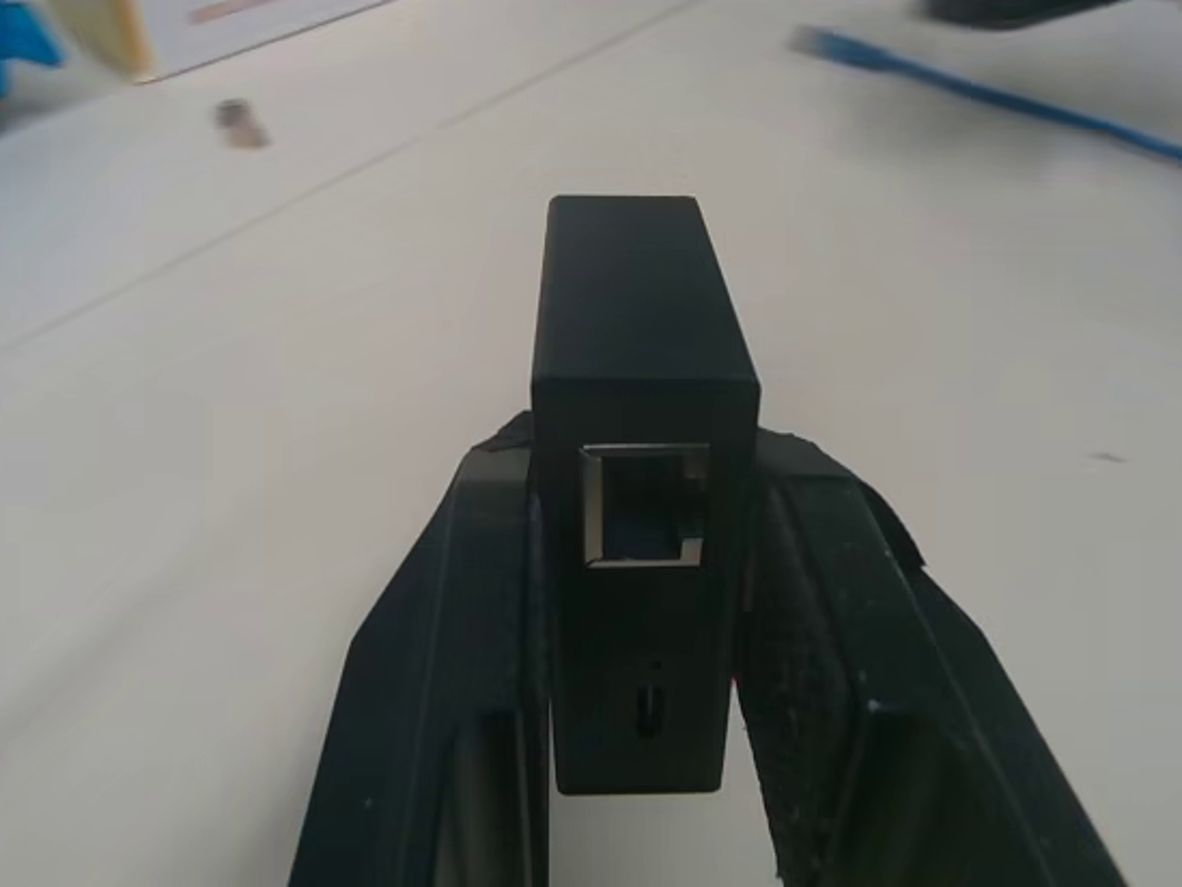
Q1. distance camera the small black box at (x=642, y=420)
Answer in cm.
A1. 7.4 centimeters

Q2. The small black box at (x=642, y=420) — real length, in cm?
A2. 7.0 centimeters

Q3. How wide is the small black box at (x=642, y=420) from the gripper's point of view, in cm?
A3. 1.9 centimeters

